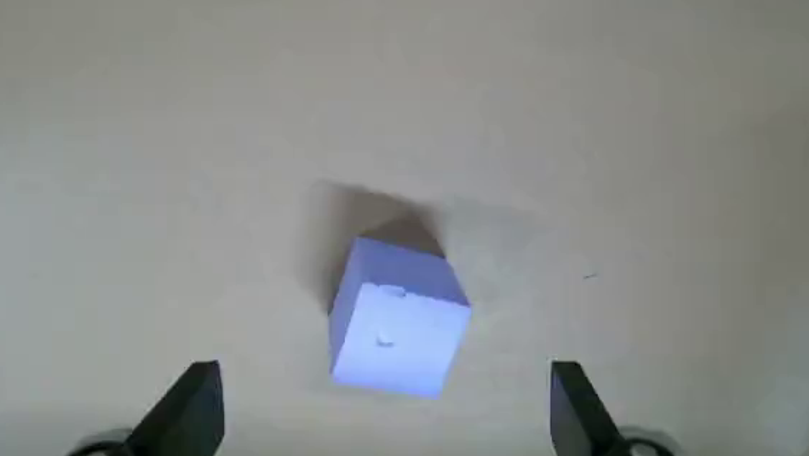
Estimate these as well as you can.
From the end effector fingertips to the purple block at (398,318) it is 0.127 m.
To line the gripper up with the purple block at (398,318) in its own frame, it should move 0.003 m to the left and 0.034 m down.
